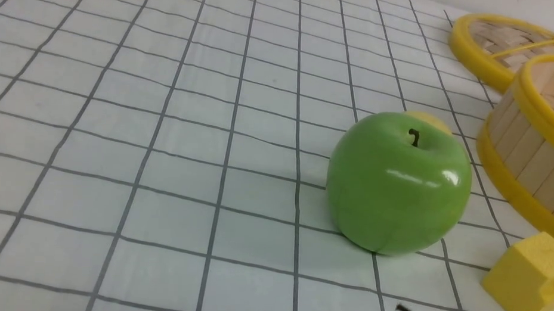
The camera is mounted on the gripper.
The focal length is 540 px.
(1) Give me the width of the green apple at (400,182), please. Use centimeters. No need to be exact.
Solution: 8 cm
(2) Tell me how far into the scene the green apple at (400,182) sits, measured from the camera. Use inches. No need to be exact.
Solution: 11 in
